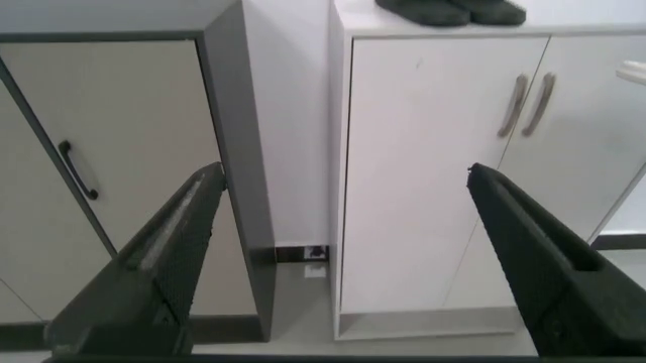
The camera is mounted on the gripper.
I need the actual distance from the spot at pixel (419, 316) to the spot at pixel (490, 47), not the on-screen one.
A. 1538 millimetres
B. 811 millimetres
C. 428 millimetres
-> B. 811 millimetres
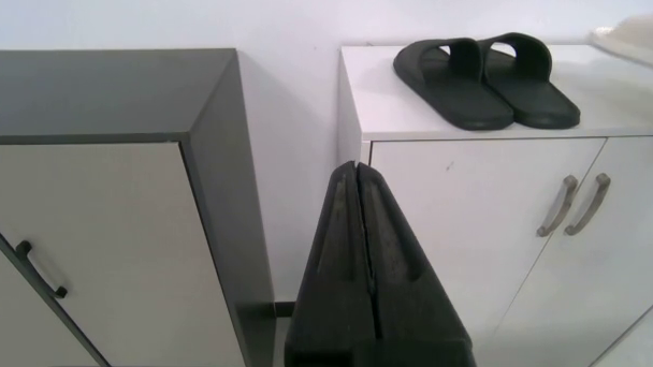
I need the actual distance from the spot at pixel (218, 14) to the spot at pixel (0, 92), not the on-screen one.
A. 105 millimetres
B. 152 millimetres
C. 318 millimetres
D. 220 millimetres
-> C. 318 millimetres
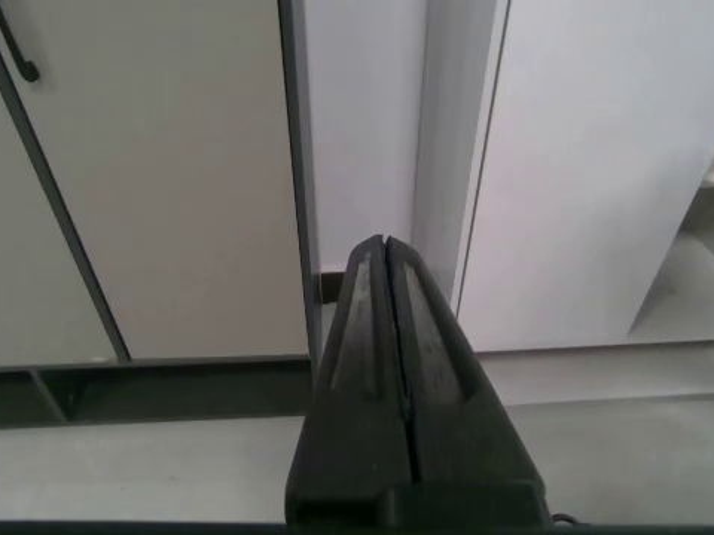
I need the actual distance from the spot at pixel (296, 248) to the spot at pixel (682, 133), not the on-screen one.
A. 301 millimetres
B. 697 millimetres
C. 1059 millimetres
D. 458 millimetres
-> D. 458 millimetres
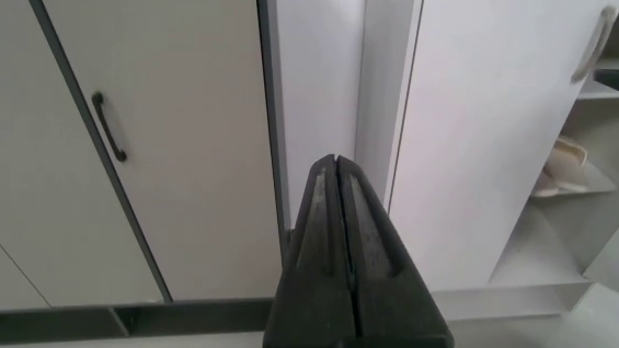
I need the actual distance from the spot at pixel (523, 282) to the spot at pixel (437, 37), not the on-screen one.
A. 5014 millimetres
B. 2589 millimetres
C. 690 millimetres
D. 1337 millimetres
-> C. 690 millimetres
